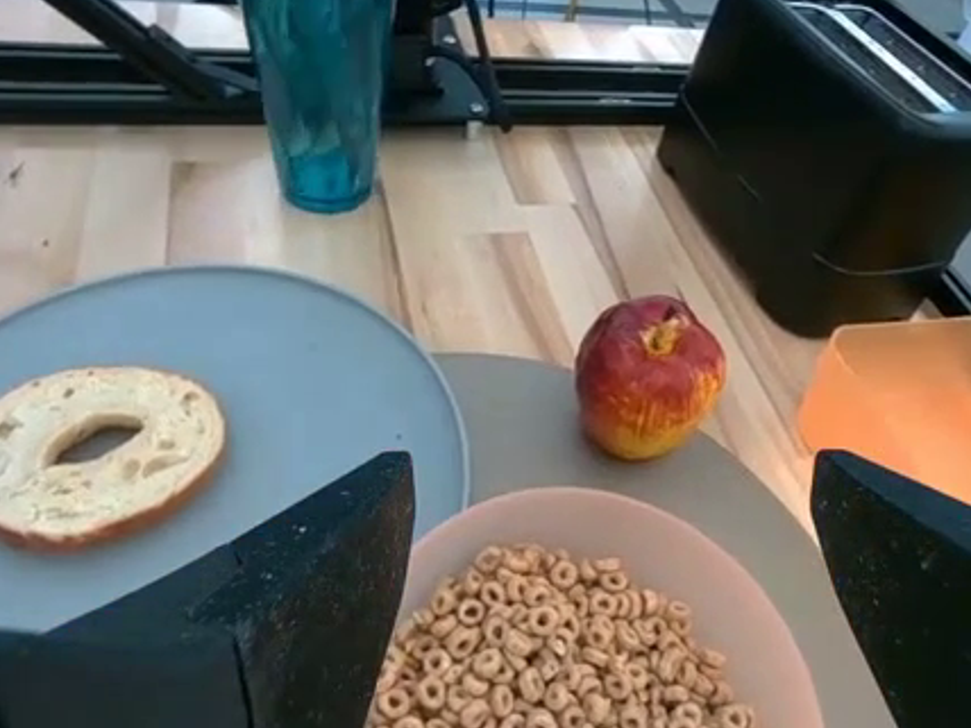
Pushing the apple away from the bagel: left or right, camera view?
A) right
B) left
A

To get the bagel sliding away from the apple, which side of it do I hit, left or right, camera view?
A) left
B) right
B

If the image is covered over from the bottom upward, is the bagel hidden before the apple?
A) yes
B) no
A

